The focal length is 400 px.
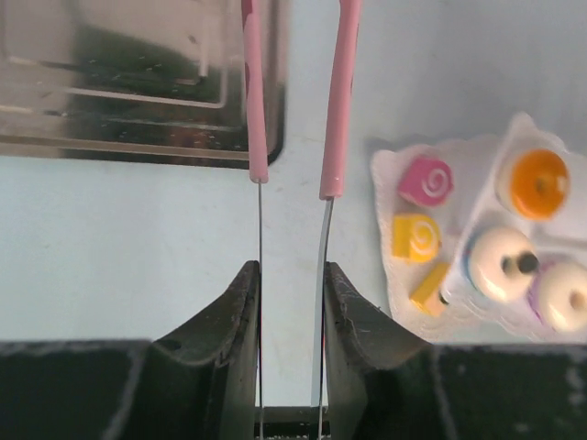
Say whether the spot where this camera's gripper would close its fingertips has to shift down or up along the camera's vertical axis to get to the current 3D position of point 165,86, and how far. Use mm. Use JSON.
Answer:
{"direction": "up", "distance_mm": 153}

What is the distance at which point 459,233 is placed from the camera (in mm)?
513

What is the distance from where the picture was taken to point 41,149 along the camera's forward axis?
36.6 cm

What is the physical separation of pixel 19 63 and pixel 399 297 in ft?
1.526

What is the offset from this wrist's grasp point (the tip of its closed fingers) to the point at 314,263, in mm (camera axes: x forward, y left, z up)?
(311, -23, -33)

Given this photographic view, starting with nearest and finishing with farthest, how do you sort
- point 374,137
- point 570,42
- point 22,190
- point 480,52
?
point 22,190, point 374,137, point 480,52, point 570,42

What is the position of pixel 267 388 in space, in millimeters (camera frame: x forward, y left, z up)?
(449, 30, -192)

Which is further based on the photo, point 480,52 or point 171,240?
point 480,52

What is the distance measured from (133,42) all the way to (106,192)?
0.493 feet

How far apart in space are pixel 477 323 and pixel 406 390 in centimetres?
57.1

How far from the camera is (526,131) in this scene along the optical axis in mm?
366

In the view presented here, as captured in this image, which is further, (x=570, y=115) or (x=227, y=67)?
(x=570, y=115)

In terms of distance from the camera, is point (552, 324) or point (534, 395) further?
point (552, 324)

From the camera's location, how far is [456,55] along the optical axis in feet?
1.687

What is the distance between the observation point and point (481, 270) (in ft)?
1.154

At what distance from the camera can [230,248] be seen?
0.428 m

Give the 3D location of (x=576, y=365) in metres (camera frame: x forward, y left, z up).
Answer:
(0.033, -0.024, -0.012)

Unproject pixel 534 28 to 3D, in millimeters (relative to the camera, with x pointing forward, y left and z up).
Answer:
(557, -347, 276)

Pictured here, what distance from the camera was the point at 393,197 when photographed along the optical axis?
0.471 m

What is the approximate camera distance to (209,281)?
1.386 ft

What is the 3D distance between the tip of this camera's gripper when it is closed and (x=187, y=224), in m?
0.286

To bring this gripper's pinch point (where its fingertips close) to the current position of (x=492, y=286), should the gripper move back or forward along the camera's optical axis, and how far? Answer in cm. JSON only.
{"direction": "forward", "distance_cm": 20.4}

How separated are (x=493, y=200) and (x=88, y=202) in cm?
38.6

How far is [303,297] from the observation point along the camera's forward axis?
458mm

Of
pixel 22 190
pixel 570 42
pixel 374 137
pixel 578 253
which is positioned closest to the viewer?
pixel 22 190

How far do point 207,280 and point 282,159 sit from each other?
0.156m

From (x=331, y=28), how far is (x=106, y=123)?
0.880 feet
